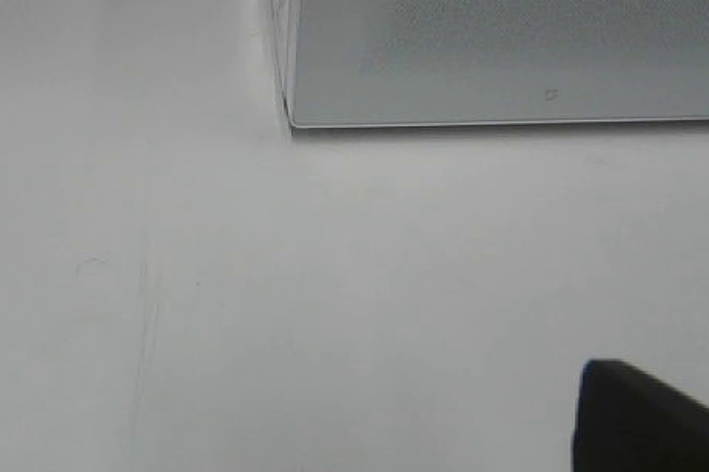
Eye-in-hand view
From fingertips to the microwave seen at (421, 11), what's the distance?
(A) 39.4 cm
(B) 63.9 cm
A
